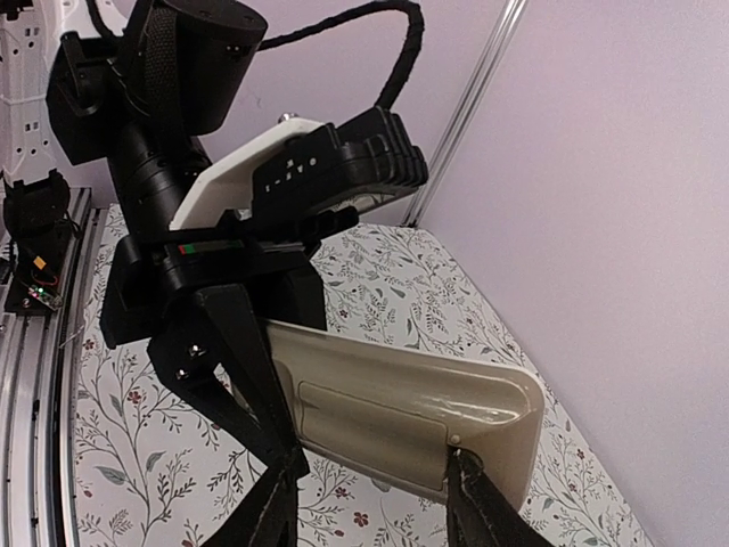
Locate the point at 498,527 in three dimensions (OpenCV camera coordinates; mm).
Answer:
(25, 47, 58)

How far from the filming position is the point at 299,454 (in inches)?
5.20

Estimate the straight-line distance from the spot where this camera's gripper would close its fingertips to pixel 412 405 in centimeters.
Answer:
2.2

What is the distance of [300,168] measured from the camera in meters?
0.11

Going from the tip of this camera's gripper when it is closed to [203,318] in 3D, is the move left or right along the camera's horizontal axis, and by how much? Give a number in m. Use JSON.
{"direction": "left", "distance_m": 0.058}

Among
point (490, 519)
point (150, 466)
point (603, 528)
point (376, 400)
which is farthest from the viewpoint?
point (603, 528)

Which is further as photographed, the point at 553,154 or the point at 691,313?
the point at 553,154

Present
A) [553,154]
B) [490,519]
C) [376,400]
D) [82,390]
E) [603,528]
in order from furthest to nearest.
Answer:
[553,154] > [603,528] > [82,390] > [376,400] > [490,519]

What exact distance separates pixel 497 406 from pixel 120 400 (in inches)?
15.75

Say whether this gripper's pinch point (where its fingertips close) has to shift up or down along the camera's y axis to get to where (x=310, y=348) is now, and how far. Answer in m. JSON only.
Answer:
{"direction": "up", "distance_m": 0.026}

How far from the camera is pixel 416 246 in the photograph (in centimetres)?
84.1

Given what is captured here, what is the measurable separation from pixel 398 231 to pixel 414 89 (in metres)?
0.32

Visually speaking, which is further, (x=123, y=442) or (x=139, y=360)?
(x=139, y=360)

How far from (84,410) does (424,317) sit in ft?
1.71

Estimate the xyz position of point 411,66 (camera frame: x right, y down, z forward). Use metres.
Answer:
(0.018, -0.078, 0.135)

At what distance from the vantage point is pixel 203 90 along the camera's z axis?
0.15m

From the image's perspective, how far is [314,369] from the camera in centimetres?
12.7

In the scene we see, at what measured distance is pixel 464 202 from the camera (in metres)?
0.83

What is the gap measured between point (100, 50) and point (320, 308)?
20.9cm

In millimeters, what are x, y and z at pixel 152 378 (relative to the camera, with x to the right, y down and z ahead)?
(-240, 121, 380)

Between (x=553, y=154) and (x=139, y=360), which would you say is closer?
(x=139, y=360)

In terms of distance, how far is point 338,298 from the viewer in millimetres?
612

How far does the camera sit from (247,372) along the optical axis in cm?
12.8

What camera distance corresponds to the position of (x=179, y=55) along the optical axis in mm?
133

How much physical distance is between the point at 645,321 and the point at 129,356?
0.71m

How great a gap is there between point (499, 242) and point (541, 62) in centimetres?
38.1

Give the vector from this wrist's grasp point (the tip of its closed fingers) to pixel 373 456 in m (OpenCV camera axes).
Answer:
(0.001, 0.006, 0.019)
